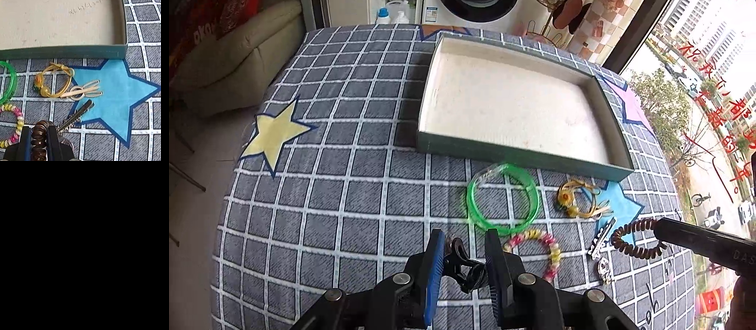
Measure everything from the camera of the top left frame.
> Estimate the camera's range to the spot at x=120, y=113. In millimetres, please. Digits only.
201
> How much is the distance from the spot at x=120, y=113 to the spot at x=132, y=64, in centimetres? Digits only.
6.8
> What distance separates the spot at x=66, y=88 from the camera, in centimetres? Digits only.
21.1
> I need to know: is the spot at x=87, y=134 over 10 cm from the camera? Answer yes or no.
Yes.
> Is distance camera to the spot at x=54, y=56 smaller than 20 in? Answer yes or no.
Yes.
